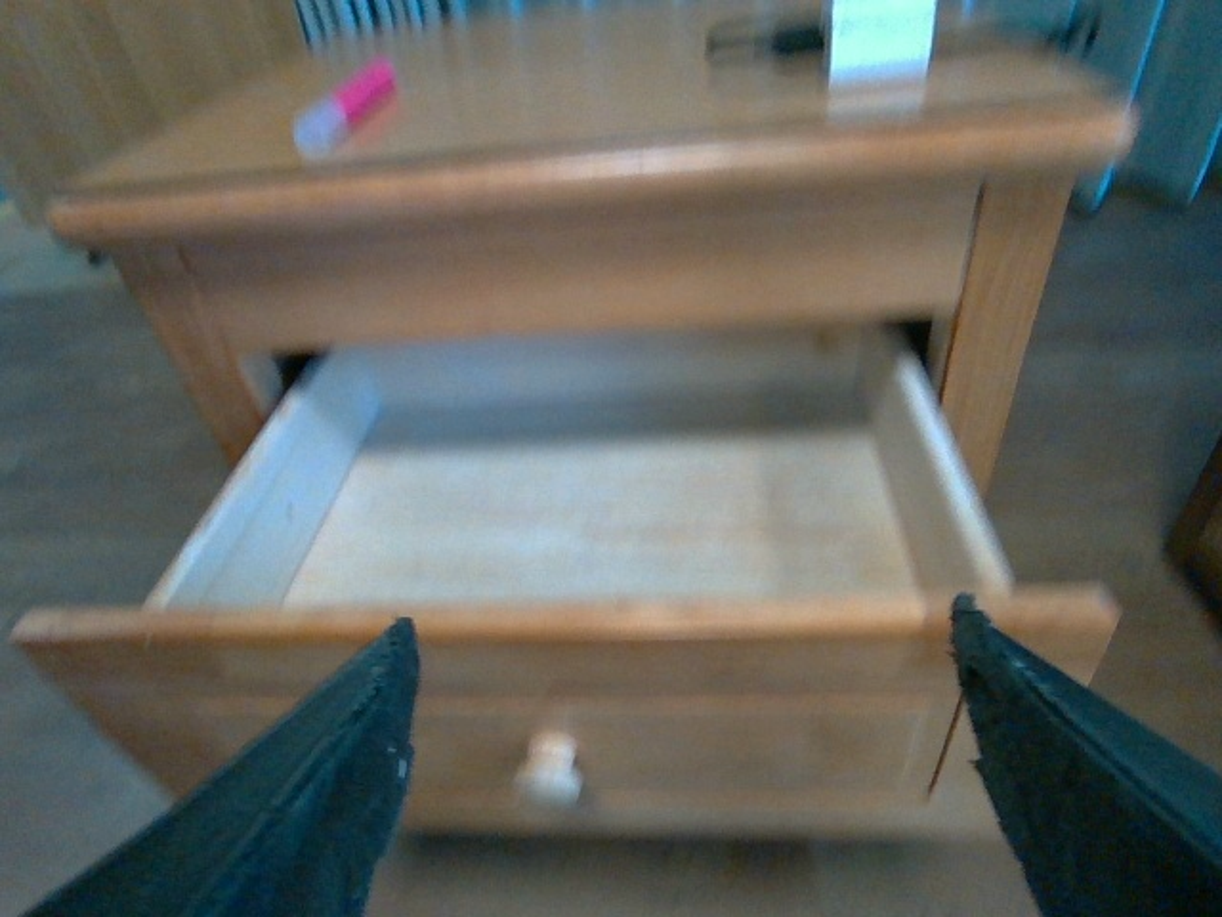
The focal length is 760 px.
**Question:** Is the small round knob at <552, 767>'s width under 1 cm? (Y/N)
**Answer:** N.

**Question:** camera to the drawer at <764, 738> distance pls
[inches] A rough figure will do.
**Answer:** Around 11 in.

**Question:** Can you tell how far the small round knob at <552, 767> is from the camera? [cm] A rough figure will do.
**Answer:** Around 28 cm.

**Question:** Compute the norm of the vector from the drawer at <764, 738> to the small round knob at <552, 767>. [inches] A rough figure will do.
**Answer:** Around 3 in.

